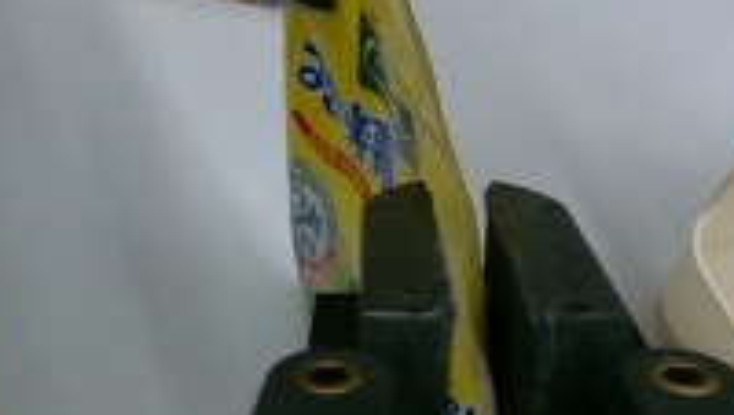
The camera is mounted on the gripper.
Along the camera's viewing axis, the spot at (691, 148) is 36.7 cm out.
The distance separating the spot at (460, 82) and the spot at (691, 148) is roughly 11.2 cm.
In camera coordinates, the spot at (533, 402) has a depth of 7.9 cm.
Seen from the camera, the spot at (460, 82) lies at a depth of 37.8 cm.
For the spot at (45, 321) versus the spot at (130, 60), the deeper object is the spot at (130, 60).
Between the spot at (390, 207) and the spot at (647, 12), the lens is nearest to the spot at (390, 207).
